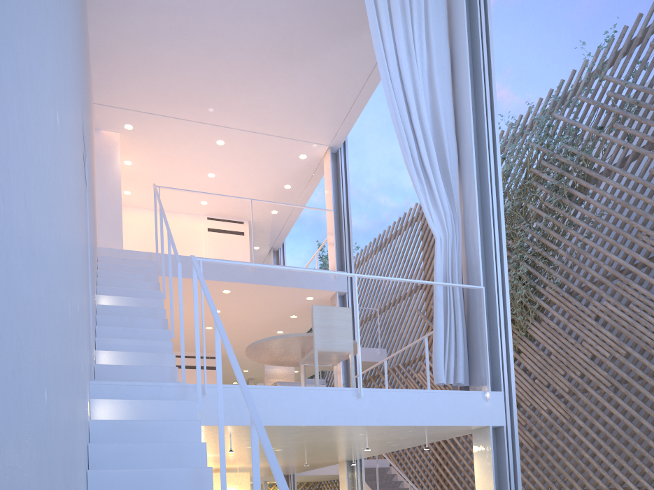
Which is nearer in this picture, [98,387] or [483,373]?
[98,387]

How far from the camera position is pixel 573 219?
4.81 m

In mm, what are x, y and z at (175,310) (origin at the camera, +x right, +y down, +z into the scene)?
(-1248, 510, 4928)

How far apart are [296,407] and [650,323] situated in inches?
112

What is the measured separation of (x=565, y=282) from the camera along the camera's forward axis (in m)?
4.72

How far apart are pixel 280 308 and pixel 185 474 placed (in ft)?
11.1

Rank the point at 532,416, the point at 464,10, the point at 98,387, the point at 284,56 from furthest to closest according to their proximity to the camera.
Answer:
the point at 532,416 > the point at 284,56 > the point at 464,10 > the point at 98,387

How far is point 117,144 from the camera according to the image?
490 cm

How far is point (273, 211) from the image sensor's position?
20.0 ft

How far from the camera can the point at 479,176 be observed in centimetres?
321

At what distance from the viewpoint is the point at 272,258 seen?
22.1 ft

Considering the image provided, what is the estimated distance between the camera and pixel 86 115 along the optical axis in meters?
3.05

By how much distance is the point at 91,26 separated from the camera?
4093mm

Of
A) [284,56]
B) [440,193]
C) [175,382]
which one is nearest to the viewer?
[175,382]

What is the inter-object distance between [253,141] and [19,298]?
4582 mm

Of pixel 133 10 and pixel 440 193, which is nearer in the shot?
pixel 440 193

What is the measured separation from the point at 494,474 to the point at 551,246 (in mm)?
2824

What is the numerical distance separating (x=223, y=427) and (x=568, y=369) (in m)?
3.58

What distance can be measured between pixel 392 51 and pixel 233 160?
7.44ft

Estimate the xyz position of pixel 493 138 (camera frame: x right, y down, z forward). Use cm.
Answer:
(82, -48, 326)

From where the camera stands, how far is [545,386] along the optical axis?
4.63 meters

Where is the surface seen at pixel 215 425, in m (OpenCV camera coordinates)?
(-0.44, 0.67, 2.18)
